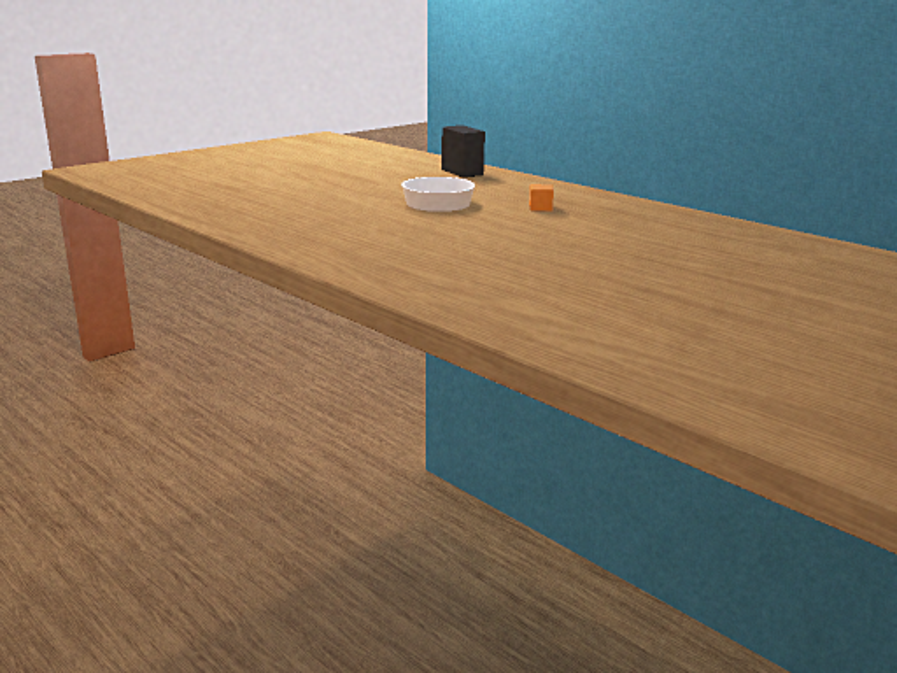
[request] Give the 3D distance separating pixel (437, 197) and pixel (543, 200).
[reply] 13.9 centimeters
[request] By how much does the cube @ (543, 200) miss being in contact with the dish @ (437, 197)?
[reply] 7.4 centimeters
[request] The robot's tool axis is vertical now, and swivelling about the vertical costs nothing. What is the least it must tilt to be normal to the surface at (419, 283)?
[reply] 0 degrees
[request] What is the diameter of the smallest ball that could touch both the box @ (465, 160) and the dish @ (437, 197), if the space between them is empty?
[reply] 11.1 centimeters
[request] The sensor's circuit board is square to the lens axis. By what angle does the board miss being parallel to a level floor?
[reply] 67 degrees
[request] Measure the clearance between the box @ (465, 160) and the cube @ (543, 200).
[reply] 18.2 centimeters
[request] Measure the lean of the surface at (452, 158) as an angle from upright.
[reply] 0 degrees
